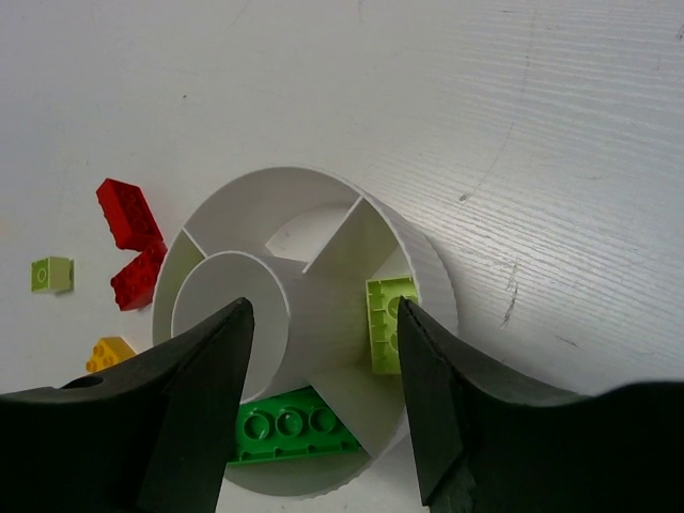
Laying a cloth over one half of the frame, left or right, which half leaves the yellow-orange lego at 112,350 uncovered?

right

Taking min over x of the image's centre point and the square light green lego at 53,271, which would be picked, the centre or the object?

the object

